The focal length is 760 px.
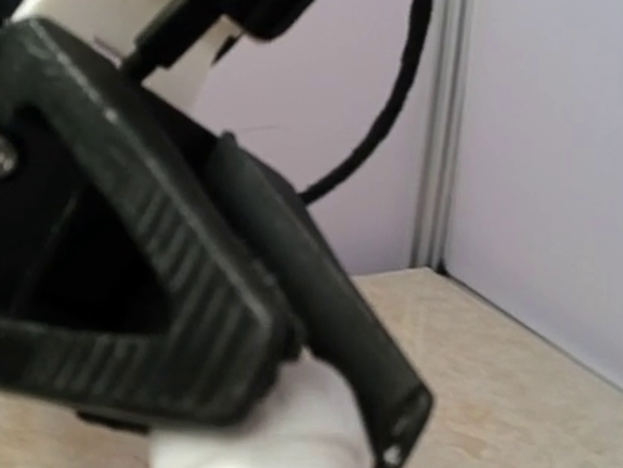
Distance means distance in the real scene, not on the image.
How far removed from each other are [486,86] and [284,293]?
81.5 centimetres

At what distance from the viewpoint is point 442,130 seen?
0.959m

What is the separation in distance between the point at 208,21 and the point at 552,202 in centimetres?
72.2

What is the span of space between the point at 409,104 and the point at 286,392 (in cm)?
88.0

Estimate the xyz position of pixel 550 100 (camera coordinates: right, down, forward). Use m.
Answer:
(0.262, -0.145, 0.808)

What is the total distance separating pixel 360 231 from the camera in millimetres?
977

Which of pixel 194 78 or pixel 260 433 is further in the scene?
pixel 194 78

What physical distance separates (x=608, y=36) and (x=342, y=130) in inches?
12.93

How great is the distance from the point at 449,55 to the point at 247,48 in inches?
10.53

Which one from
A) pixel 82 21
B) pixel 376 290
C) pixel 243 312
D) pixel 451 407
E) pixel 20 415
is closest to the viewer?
pixel 243 312

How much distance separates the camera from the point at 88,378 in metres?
0.093

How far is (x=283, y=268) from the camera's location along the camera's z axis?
139 mm

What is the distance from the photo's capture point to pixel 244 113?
0.838m

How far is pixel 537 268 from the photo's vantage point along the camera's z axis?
33.45 inches

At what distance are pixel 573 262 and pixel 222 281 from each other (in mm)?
769

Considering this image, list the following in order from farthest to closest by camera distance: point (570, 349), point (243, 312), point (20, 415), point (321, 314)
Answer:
1. point (570, 349)
2. point (20, 415)
3. point (321, 314)
4. point (243, 312)

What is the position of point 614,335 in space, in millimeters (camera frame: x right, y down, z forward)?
(312, 104, 753)

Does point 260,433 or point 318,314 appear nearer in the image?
point 260,433

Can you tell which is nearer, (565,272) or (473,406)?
(473,406)

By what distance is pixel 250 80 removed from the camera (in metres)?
0.829

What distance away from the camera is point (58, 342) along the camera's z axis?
0.316 ft

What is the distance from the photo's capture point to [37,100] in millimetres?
110

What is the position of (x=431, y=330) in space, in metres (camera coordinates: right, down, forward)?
(0.127, 0.102, 0.795)
